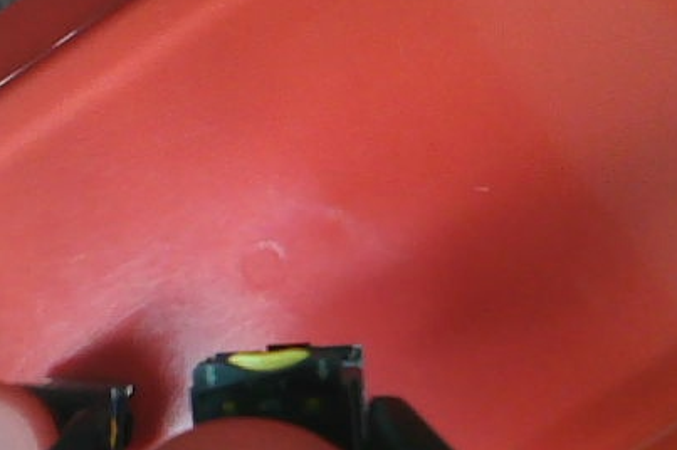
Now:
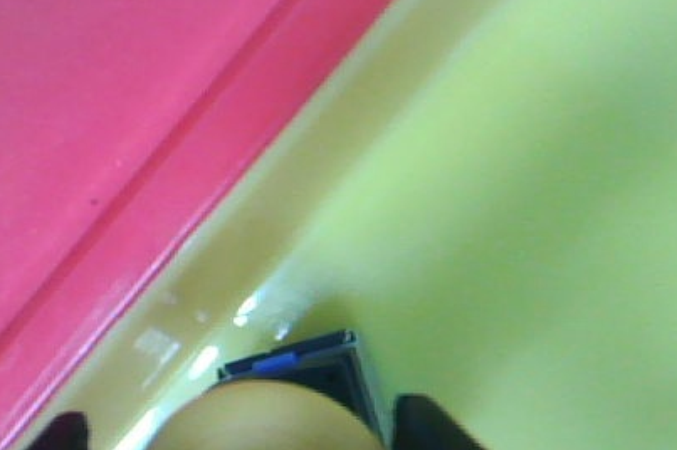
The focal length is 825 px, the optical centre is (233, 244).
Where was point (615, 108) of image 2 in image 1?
out of view
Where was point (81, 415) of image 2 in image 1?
on the gripper
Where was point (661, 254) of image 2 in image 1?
out of view
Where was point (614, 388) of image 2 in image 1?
out of view
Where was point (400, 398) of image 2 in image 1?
on the gripper
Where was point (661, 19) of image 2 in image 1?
out of view
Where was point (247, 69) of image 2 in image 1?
out of view
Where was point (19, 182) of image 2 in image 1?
out of view
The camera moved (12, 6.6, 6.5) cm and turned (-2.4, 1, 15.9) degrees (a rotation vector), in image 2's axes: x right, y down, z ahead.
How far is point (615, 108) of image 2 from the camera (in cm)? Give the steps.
In image 1: out of view, so can't triangulate
Estimated depth ≈ 17.6 cm
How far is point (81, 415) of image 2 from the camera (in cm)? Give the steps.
In image 1: it moves with the camera, so can't triangulate
Estimated depth ≈ 10.9 cm
